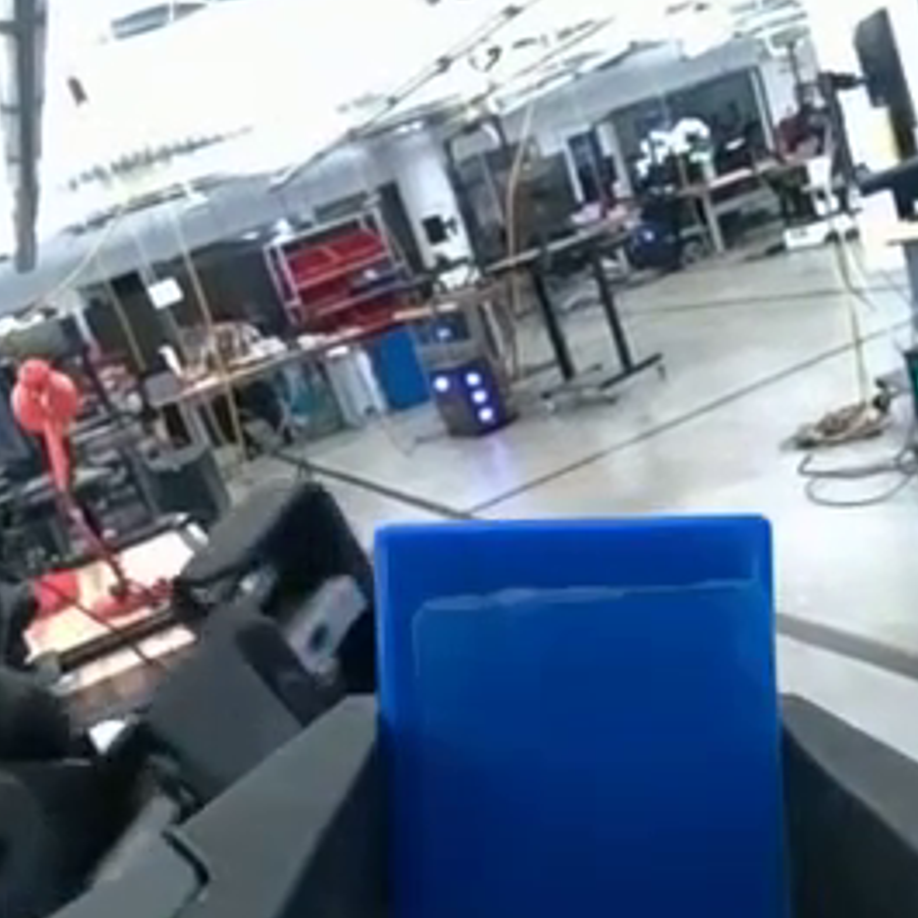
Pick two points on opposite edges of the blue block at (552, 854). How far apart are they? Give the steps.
Actual size ≈ 3.3 cm
Endpoints: (392, 861), (783, 846)
Apparent size = √((783 − 392)² + (861 − 846)²) = 391 px
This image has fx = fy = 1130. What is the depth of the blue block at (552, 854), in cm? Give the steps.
Depth = focal length × actual size ÷ apparent size = 1130 × 3.3 ÷ 391 = 9.5 cm
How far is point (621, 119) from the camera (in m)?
6.015
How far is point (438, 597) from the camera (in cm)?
9.5
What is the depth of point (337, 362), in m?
6.310
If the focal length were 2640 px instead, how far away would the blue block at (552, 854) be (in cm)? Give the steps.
Depth = focal length × actual size ÷ apparent size = 2640 × 3.3 ÷ 391 = 22.3 cm
